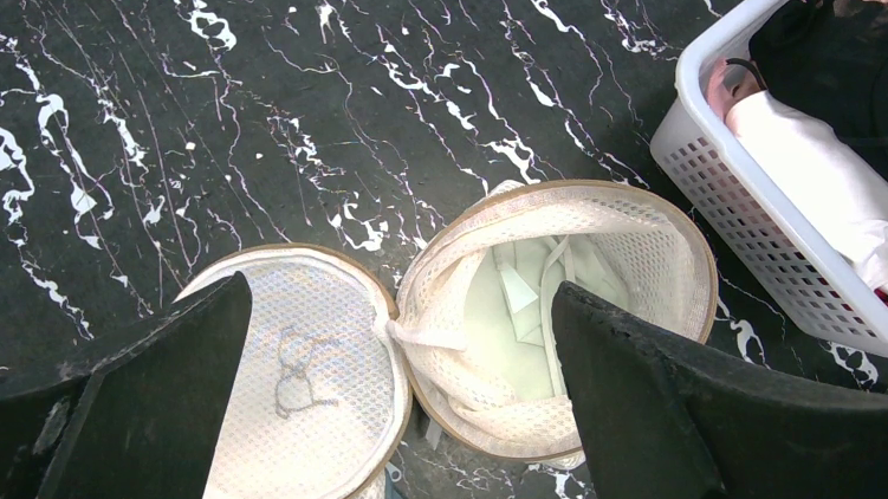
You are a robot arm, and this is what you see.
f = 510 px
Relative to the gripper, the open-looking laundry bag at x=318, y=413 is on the left.
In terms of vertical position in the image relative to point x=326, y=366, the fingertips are further up.
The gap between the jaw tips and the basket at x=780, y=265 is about 32.2 centimetres.
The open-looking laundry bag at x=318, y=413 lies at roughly 31.1 centimetres from the camera.
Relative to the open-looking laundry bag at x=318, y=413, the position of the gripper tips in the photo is higher.
